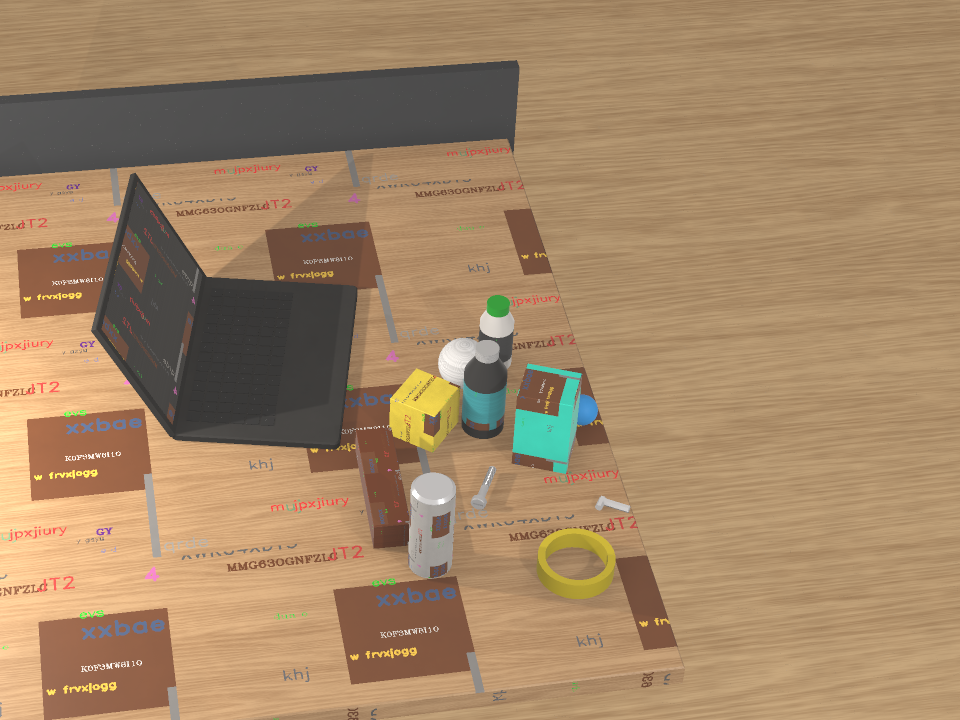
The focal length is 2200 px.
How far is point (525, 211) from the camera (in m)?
3.185
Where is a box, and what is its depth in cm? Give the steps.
Location: (546, 418)
Opposite edges: (537, 468), (555, 369)
Span in the image = √((555 − 537)² + (468 − 369)²) = 101 px
Actual span ≈ 13.3 cm
Distance from the camera = focal length × actual span / span in the image = 2200 × 13.3 / 101 = 289.7 cm
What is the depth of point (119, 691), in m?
2.494
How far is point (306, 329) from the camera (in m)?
2.952
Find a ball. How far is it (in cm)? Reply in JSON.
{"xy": [586, 410], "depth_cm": 282.9}
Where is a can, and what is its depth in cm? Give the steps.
Location: (431, 525)
Opposite edges: (409, 524), (453, 526)
Span in the image = √((453 − 409)² + (526 − 524)²) = 44 px
Actual span ≈ 5.2 cm
Distance from the camera = focal length × actual span / span in the image = 2200 × 5.2 / 44 = 260.0 cm
